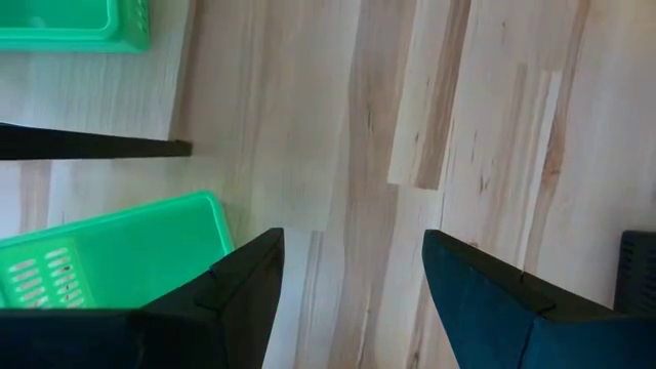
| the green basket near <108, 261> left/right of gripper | left |
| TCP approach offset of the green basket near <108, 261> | 13.3cm |
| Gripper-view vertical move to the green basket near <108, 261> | down |
